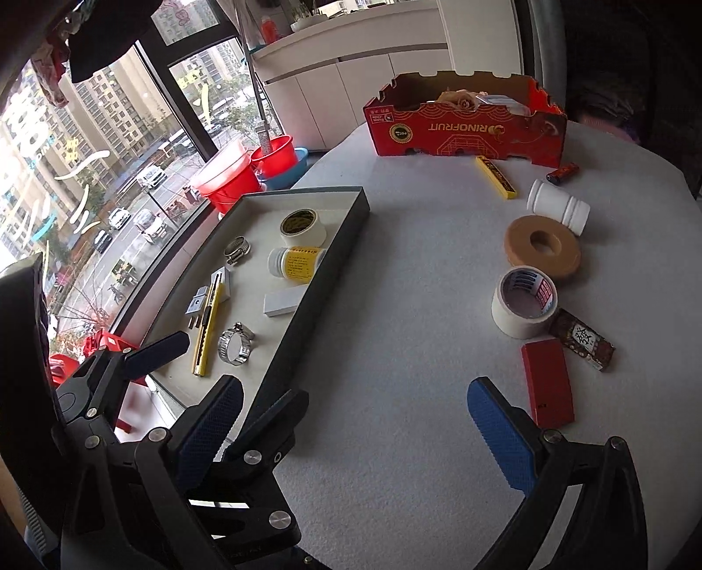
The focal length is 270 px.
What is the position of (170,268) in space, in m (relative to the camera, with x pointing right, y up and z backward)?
(-1.038, 0.178, -1.272)

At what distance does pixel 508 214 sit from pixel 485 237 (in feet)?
0.161

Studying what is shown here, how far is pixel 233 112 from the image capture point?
1264mm

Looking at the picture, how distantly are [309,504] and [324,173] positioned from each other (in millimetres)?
429

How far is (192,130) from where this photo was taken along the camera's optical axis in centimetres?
108.7

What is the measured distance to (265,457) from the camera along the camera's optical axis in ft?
0.282

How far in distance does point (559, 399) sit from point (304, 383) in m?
0.201

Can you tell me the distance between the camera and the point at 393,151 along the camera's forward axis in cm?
36.7

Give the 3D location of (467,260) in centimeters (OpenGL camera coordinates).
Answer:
(10.6, 3.7, -23.7)

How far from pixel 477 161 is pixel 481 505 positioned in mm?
392

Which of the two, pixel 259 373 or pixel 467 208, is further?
pixel 467 208

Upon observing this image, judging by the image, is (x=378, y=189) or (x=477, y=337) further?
(x=378, y=189)

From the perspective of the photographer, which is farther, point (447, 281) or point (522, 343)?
point (447, 281)

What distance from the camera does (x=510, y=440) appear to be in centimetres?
6.9

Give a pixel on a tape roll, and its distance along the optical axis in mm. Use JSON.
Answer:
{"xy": [524, 302], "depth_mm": 196}

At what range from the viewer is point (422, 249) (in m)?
0.259

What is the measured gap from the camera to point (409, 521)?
0.136 meters

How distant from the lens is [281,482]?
0.569 feet
